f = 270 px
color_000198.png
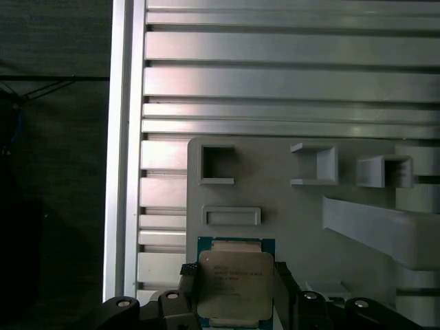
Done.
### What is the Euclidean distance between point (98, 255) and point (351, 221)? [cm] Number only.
113.4

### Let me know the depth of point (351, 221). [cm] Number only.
22.5

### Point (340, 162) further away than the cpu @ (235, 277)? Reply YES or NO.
YES

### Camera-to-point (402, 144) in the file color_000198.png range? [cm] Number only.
29.1

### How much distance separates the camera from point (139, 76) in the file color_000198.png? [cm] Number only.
29.4

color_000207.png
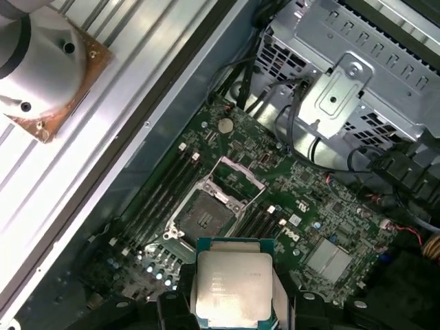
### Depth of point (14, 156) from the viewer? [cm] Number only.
37.8

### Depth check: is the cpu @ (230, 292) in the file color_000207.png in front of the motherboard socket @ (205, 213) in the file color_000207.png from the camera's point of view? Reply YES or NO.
YES

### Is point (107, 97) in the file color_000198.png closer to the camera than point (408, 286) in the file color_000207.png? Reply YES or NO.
NO

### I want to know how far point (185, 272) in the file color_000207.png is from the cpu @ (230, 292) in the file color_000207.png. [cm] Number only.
3.1

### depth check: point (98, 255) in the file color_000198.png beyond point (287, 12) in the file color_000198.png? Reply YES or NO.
YES

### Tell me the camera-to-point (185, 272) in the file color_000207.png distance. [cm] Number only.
13.8

